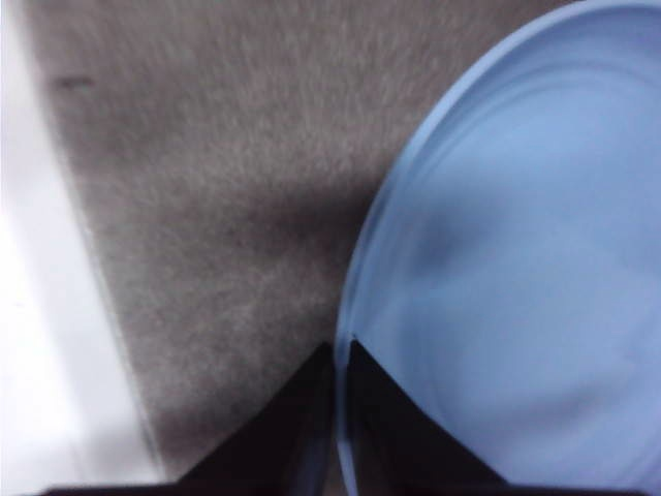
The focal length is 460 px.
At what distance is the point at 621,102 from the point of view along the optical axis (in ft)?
0.413

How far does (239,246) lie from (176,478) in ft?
0.235

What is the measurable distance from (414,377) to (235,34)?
0.109 metres

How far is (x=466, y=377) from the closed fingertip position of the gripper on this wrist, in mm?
35

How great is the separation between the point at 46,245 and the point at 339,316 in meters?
0.085

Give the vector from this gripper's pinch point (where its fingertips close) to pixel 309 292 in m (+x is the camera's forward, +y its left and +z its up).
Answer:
(0.024, 0.010, 0.015)

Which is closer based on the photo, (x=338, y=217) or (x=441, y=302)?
(x=441, y=302)

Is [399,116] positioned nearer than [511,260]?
No

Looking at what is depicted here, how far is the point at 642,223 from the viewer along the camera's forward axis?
0.451 feet

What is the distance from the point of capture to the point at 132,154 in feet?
0.422

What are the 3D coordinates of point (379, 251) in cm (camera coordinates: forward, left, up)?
(11.4, -1.0, -0.1)

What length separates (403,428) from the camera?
0.261ft

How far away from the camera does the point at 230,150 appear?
13.7 centimetres

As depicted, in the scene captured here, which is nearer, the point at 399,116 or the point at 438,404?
the point at 438,404

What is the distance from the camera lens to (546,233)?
129 millimetres

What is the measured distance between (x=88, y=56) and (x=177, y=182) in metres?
0.039

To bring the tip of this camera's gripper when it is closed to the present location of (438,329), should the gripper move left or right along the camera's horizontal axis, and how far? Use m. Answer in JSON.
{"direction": "right", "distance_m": 0.026}

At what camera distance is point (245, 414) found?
0.144 metres

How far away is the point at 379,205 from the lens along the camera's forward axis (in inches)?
4.86

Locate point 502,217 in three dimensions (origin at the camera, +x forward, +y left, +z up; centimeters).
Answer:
(12.5, -4.4, 0.8)

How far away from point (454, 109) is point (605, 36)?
0.044 m

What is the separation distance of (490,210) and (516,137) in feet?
0.064

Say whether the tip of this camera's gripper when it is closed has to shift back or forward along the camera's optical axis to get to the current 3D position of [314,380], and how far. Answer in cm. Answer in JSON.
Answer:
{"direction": "back", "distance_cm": 2.5}

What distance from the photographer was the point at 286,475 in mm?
68

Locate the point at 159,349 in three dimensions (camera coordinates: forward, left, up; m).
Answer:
(0.135, 0.052, -0.030)
